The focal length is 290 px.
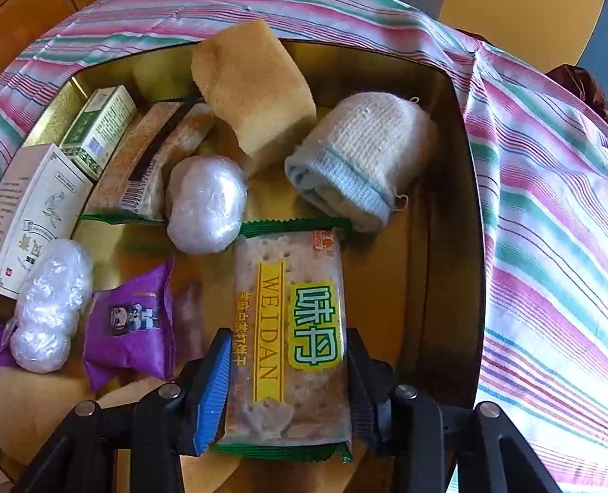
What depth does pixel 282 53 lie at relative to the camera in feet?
0.340

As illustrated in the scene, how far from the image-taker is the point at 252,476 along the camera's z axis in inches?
4.44

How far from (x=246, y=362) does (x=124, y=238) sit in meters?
0.111

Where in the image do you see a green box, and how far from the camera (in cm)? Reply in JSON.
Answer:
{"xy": [102, 129], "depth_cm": 15.9}

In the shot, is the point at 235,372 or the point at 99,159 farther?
the point at 99,159

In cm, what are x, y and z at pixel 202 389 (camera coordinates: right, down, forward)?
(-3.0, 4.3, 7.6)

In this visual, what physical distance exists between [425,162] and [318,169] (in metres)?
0.055

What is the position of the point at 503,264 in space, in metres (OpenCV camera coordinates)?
(0.125, 0.010, 0.152)

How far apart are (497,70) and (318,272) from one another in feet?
1.218

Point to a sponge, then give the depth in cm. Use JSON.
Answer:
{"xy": [254, 85], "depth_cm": 10.4}

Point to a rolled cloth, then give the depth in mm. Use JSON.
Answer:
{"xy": [364, 157], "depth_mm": 121}

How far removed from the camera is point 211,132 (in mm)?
176

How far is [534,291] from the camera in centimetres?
14.5

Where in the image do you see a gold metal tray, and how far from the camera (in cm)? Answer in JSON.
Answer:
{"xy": [445, 190], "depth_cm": 13.1}

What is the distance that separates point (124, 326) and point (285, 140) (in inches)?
4.48

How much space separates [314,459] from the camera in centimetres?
9.6

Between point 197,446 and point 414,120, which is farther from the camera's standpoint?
point 414,120

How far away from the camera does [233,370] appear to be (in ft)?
0.356

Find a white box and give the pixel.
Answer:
(30, 219)

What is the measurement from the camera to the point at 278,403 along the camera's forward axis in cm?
10.1

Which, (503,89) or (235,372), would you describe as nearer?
(235,372)

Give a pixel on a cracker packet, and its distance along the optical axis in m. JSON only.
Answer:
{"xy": [293, 333], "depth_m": 0.112}

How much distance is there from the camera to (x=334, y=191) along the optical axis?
12.6 cm
